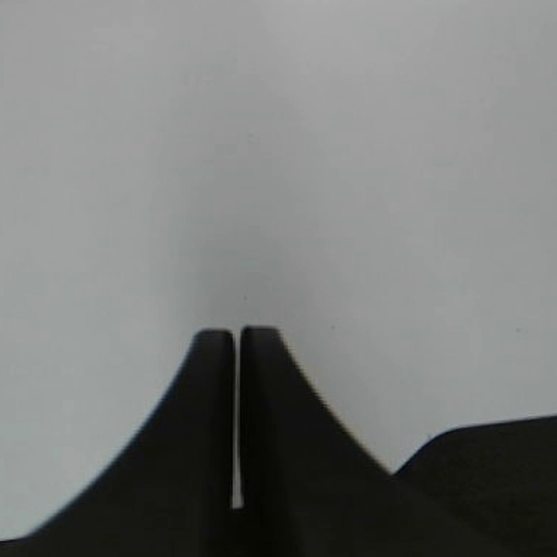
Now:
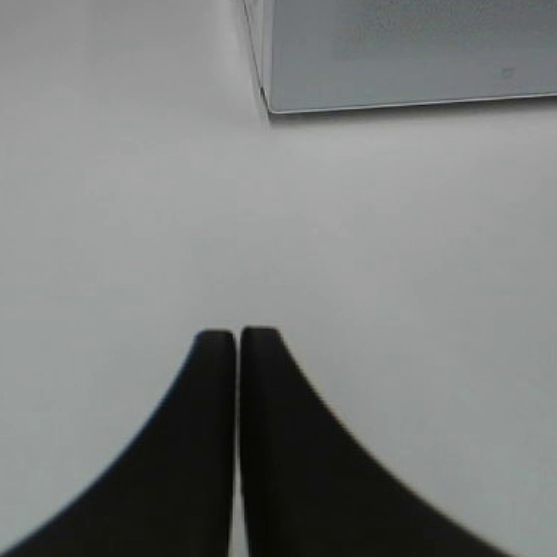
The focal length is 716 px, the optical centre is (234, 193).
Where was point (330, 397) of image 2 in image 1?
[305, 271]
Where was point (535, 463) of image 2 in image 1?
[490, 328]
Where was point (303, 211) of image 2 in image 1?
[280, 69]
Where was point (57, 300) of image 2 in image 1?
[30, 174]
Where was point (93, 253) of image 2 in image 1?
[62, 121]
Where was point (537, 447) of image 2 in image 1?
[493, 314]
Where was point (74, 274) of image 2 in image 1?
[45, 145]
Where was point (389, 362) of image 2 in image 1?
[361, 235]
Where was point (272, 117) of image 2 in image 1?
out of view
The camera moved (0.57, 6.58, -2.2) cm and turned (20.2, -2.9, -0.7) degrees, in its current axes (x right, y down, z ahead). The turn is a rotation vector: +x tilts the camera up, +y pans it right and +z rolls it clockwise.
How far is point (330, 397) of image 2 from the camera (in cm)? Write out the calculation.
In image 1: (305, 271)
Lens distortion: small
Corrected for the turn = (305, 271) rotated by (-20.2, 2.9, 0.7) degrees = (349, 552)
Shift in y = 552 - 397 = 155 px
Pixels from centre = 552 - 193 = 359 px
Depth = (focal length · move down - pixels from centre · move ahead) / shift = (716 · 6.58 - 359 · (-2.2)) / 155 = (4711.28 - (-789.8)) / 155 = 5501.08 / 155 = 35.5 cm
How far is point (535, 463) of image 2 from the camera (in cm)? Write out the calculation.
In image 1: (490, 328)
Lens distortion: small
Corrected for the turn = (490, 328) rotated by (-20.2, 2.9, 0.7) degrees = (570, 632)
Shift in y = 632 - 463 = 169 px
Pixels from centre = 632 - 193 = 439 px
Depth = (focal length · move down - pixels from centre · move ahead) / shift = (716 · 6.58 - 439 · (-2.2)) / 169 = (4711.28 - (-965.8)) / 169 = 5677.08 / 169 = 33.6 cm
